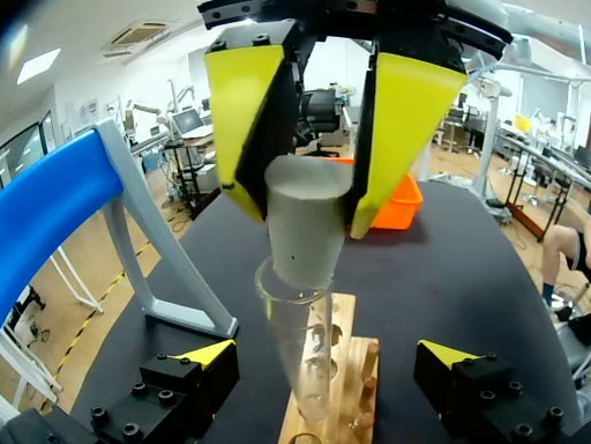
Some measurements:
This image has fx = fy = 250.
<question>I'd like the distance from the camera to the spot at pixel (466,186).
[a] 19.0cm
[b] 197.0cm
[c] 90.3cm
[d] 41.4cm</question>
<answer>b</answer>
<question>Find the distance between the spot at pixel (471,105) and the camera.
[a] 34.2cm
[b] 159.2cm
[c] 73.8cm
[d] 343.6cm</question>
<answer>d</answer>
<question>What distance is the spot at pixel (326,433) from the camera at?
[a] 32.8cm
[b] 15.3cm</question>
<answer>b</answer>
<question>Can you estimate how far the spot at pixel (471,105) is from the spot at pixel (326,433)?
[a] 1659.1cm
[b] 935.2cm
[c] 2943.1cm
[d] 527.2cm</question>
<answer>d</answer>
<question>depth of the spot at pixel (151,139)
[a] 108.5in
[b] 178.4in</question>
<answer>a</answer>
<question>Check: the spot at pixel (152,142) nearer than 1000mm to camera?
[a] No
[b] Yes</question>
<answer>a</answer>
